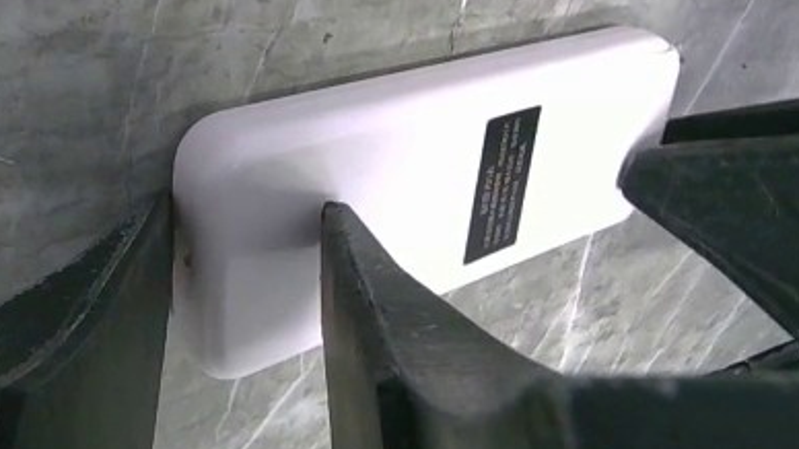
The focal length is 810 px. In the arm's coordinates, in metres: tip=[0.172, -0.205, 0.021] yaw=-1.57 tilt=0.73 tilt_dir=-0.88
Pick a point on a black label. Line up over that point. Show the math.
Black label: pixel (511, 134)
Spot straight below the gripper: (249, 216)
Error right in the picture ≈ 0.060 m
Error up in the picture ≈ 0.004 m
Picture right, in the arm's axes = (cos(yaw), sin(yaw)) = (cos(-1.57), sin(-1.57)) = (0.001, -1.000)
Picture up, in the arm's axes = (-sin(yaw), cos(yaw)) = (1.000, 0.001)
Move = error right * picture right + error up * picture up = 0.060 * (0.001, -1.000) + 0.004 * (1.000, 0.001) = (0.004, -0.060) m
Target = tip + move = (0.172, -0.205) + (0.004, -0.060) = (0.176, -0.265) m
Distance to move = sqrt(0.004^2 + (-0.060)^2) = 0.060 m
Lined up before the move (within 0.02 m)? 0.060 >= 0.02, so no
